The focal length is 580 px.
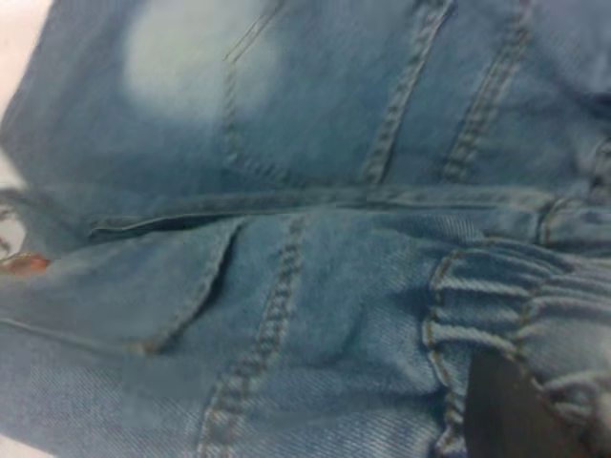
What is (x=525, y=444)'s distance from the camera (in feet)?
0.290
